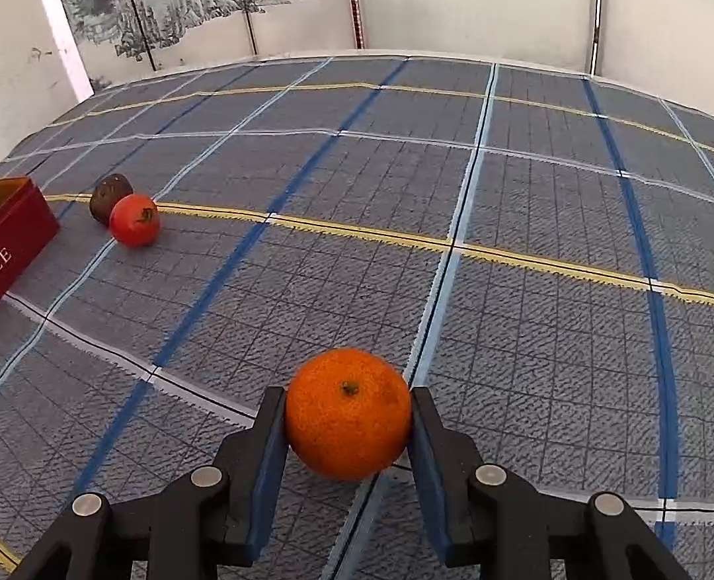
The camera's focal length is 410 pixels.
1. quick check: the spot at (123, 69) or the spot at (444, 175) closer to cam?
The spot at (444, 175)
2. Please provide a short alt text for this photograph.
A robotic gripper holds an orange citrus fruit above a checked cloth, with other small round items and a box to the left.
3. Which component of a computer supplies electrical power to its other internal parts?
The power supply unit
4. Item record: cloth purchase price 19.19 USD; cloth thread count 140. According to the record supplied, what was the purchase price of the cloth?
19.19 USD
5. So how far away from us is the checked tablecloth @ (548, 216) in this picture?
203 mm
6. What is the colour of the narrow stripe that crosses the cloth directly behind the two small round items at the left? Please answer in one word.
Yellow
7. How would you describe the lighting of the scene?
Bright and fairly even
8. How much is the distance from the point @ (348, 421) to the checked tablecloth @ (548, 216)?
168 mm
